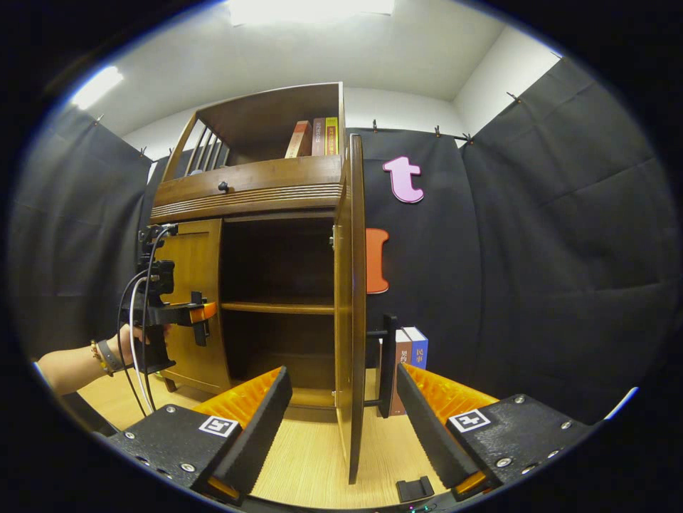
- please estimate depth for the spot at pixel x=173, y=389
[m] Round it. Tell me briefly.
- 0.48m, roughly.
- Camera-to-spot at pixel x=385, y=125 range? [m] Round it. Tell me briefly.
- Roughly 1.18m from the viewpoint.
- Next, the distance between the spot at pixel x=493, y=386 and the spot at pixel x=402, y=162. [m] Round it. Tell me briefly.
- Best guess: 1.34m.
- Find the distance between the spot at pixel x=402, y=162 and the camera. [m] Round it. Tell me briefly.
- 1.05m from the camera.
